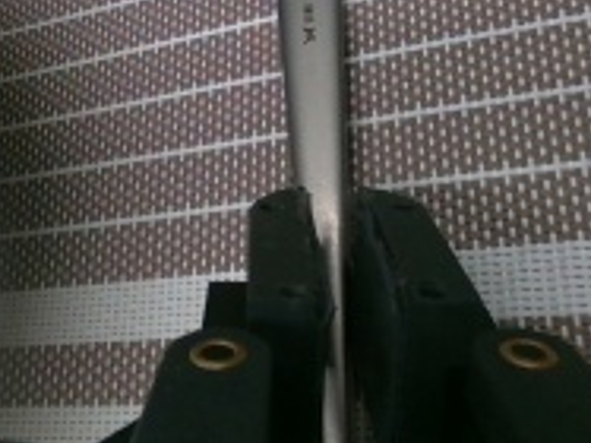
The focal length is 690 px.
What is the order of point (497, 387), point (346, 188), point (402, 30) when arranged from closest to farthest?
point (497, 387) < point (346, 188) < point (402, 30)

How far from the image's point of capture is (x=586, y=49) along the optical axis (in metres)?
0.113

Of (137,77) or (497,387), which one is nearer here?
(497,387)

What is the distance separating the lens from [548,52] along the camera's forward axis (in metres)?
0.115

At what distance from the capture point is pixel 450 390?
0.074m

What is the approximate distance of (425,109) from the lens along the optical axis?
0.393 ft

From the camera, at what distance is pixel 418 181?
0.383ft

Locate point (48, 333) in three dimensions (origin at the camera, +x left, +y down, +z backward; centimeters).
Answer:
(4.9, 2.2, -13.4)

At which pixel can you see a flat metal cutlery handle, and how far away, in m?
(314, 26), 0.126 m

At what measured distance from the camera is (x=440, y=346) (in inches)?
2.88

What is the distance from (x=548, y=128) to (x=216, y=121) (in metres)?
0.061

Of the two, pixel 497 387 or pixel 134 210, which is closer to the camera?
pixel 497 387

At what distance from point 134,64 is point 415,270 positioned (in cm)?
9.1

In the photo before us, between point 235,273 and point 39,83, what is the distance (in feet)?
0.228

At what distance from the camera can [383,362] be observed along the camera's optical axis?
7.7cm

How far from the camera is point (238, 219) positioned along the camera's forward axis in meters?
0.127

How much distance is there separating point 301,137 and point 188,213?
0.032m

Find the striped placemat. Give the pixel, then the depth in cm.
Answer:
(586, 58), 11.3 cm

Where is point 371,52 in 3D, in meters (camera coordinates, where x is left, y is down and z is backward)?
(-0.014, -0.031, -0.126)
